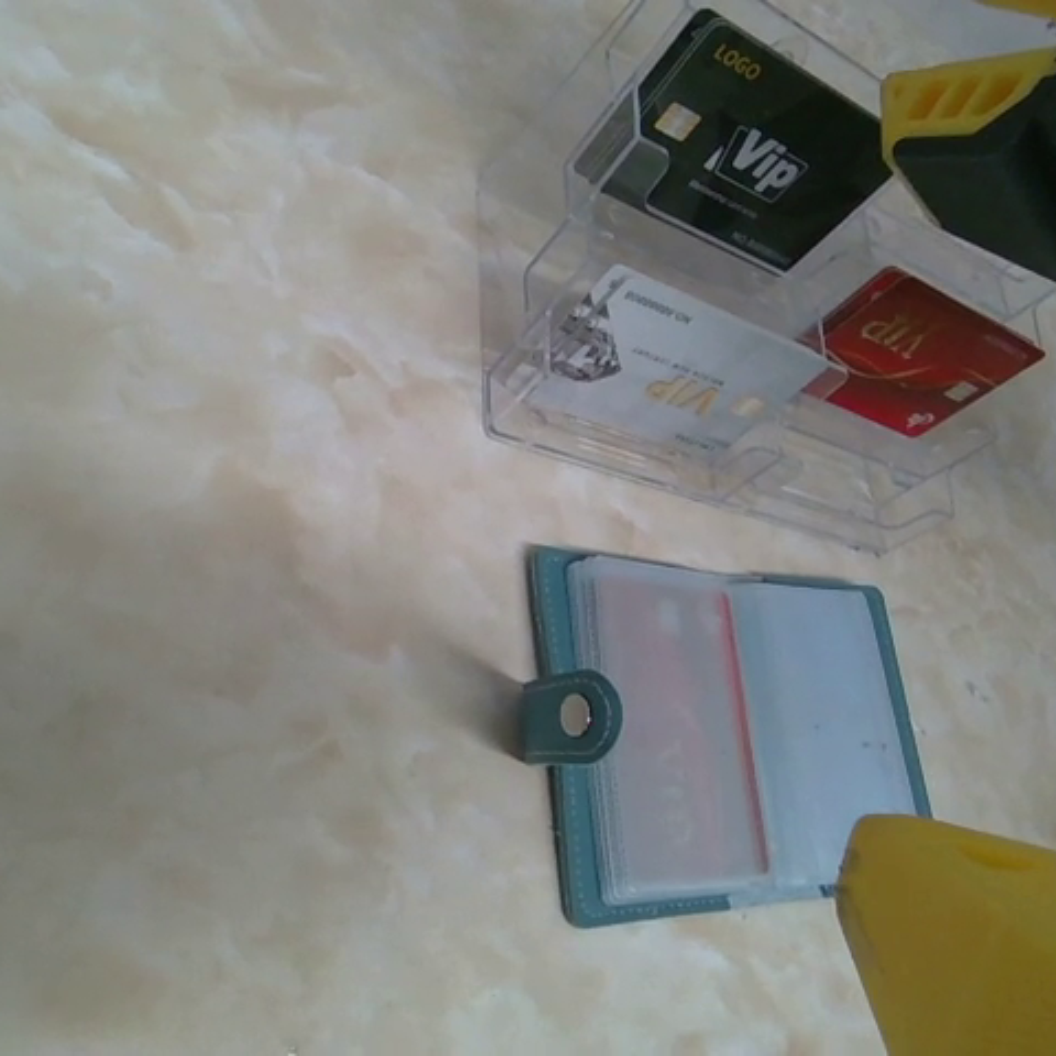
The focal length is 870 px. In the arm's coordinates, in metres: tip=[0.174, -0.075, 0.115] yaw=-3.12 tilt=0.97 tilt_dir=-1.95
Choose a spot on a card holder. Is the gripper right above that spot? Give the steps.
Card holder: pixel (691, 727)
Spot straight below the gripper: (153, 875)
Offset right in the picture: about 0.150 m
Offset up in the picture: about 0.045 m
Picture right, in the arm's axes = (cos(yaw), sin(yaw)) = (cos(-3.12), sin(-3.12)) = (-1.000, -0.022)
Picture up, in the arm's axes = (-sin(yaw), cos(yaw)) = (0.022, -1.000)
Move = offset right * picture right + offset up * picture up = 0.150 * (-1.000, -0.022) + 0.045 * (0.022, -1.000) = (-0.149, -0.048) m
Target = tip + move = (0.174, -0.075) + (-0.149, -0.048) = (0.025, -0.123) m
Distance to move = sqrt((-0.149)^2 + (-0.048)^2) = 0.157 m
Lined up (within 0.02 m)? 0.157 >= 0.02, so no
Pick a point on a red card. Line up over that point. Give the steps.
Red card: pixel (920, 353)
Spot straight below the gripper: (153, 875)
Offset right in the picture: about 0.229 m
Offset up in the picture: about 0.174 m
Picture right, in the arm's axes = (cos(yaw), sin(yaw)) = (cos(-3.12), sin(-3.12)) = (-1.000, -0.022)
Picture up, in the arm's axes = (-sin(yaw), cos(yaw)) = (0.022, -1.000)
Move = offset right * picture right + offset up * picture up = 0.229 * (-1.000, -0.022) + 0.174 * (0.022, -1.000) = (-0.225, -0.179) m
Target = tip + move = (0.174, -0.075) + (-0.225, -0.179) = (-0.051, -0.254) m
Distance to move = sqrt((-0.225)^2 + (-0.179)^2) = 0.288 m
Lined up to begin with (within 0.02 m)? 0.288 >= 0.02, so no
